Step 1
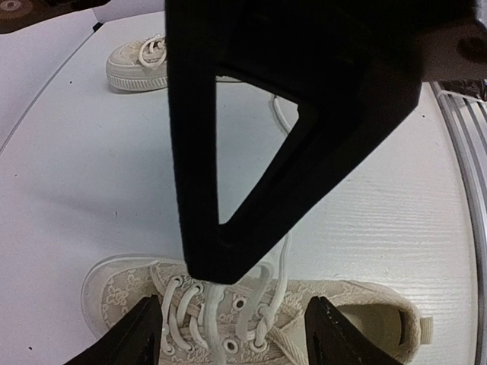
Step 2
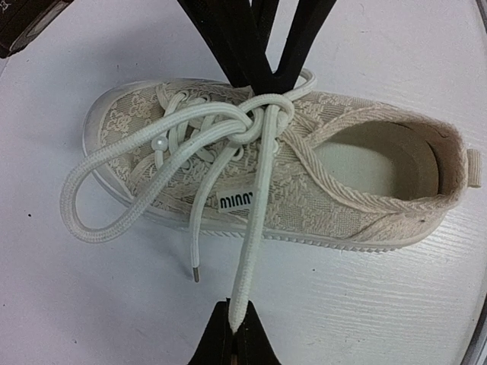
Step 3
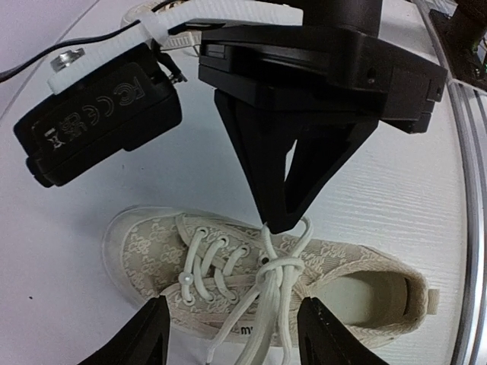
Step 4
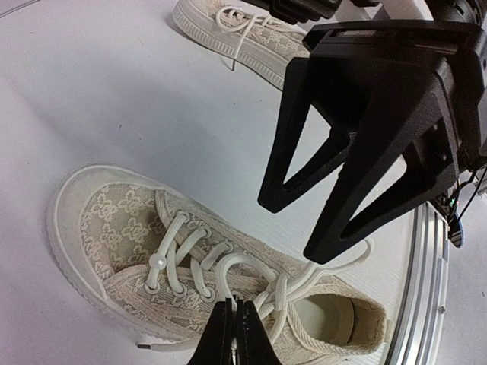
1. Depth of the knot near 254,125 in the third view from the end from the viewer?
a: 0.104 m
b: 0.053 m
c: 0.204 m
a
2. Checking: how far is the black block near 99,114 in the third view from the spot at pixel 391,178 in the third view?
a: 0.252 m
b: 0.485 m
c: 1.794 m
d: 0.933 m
a
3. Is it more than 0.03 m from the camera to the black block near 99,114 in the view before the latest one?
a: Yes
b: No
a
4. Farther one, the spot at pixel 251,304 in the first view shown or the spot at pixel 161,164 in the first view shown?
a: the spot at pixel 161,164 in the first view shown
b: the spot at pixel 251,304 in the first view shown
a
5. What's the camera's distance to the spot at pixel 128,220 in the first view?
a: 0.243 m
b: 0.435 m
a
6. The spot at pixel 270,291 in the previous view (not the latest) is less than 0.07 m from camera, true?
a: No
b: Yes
a
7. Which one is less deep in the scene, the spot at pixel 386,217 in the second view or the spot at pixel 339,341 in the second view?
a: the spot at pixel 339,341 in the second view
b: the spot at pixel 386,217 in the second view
b
